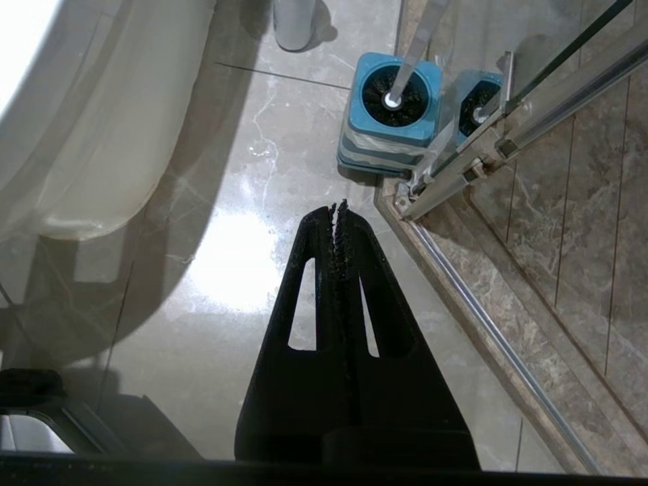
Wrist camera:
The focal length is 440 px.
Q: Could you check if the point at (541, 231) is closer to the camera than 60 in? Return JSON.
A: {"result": true}
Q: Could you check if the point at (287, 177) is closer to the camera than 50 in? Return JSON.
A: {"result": true}
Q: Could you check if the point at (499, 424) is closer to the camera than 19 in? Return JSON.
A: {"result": false}
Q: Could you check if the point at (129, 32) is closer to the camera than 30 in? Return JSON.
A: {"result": true}
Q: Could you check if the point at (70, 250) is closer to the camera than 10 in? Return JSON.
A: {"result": false}
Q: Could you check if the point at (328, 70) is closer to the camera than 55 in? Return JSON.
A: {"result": true}
